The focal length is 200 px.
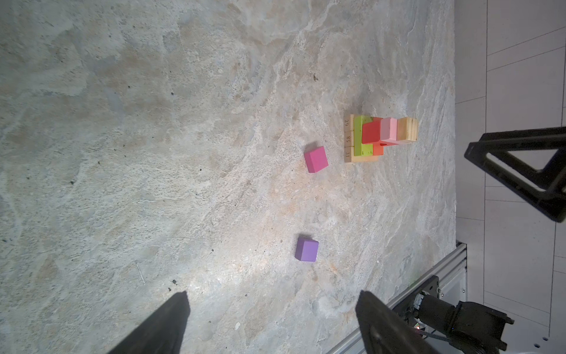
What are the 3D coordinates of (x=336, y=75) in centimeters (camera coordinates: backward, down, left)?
(-32.7, -17.5, -10.6)

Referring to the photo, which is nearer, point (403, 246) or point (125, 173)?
point (125, 173)

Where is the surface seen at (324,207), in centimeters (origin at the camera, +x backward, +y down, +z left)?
(-32.9, 2.9, -8.6)

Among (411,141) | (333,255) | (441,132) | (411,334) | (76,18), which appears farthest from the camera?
(441,132)

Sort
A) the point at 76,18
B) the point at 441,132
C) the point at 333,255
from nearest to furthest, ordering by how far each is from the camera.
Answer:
the point at 76,18, the point at 333,255, the point at 441,132

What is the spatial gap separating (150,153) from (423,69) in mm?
587

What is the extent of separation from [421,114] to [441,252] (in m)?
0.371

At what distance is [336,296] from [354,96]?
33.6cm

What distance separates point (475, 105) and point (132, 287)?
875mm

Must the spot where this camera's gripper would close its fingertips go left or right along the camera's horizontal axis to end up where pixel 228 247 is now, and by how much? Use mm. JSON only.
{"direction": "left", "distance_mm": 55}

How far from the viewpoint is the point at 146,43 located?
7.78 inches

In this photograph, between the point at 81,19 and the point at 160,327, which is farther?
the point at 81,19

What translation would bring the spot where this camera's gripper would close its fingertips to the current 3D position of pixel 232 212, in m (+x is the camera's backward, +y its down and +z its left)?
(-0.156, -0.022, 0.051)

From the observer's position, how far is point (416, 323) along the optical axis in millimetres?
476

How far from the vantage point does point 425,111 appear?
47.7cm

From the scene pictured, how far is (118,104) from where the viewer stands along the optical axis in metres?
0.189

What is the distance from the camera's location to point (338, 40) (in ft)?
1.070

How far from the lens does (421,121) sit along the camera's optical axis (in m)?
0.469

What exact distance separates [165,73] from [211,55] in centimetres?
5.5

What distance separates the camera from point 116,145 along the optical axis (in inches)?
7.48

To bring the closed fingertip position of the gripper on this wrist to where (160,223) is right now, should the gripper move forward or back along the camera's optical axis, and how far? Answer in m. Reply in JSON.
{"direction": "forward", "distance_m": 0.117}

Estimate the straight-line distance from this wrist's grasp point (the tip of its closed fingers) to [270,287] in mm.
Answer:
207

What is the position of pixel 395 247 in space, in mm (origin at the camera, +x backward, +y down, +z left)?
(-442, 124, -275)

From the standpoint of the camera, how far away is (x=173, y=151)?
0.214m

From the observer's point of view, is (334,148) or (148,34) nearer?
(148,34)

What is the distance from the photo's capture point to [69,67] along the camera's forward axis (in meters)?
0.171

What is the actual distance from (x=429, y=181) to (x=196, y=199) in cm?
56.3
